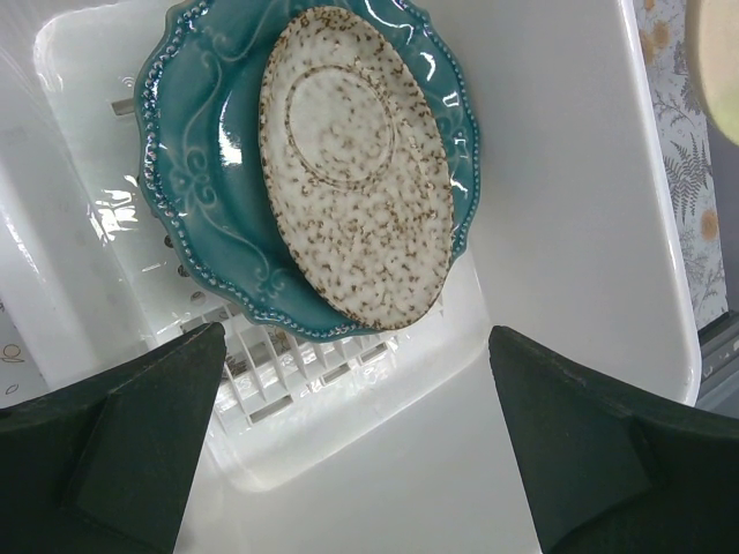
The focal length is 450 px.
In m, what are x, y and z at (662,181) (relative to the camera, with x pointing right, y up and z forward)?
(0.157, 0.052, 0.232)

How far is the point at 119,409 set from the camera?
0.09 metres

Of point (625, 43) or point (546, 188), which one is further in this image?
point (546, 188)

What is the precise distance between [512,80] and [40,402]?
0.28 meters

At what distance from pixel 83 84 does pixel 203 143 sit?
3.35 inches

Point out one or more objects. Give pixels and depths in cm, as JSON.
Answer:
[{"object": "teal plate", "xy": [208, 173], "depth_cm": 21.8}, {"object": "speckled plate", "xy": [358, 173], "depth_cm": 24.2}]

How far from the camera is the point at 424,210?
26.1cm

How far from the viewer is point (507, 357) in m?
0.13

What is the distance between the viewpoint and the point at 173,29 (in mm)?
197

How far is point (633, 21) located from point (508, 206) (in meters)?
0.12

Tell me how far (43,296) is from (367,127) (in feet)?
0.59

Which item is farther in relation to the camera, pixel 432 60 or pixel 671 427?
pixel 432 60

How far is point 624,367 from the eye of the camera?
0.28 meters

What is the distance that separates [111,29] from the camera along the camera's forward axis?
242 mm

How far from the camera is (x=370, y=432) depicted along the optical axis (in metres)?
0.33

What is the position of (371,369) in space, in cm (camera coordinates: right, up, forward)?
(0.8, -6.3, 32.4)

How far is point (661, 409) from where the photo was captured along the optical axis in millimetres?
80

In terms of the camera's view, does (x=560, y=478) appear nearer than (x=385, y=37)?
Yes
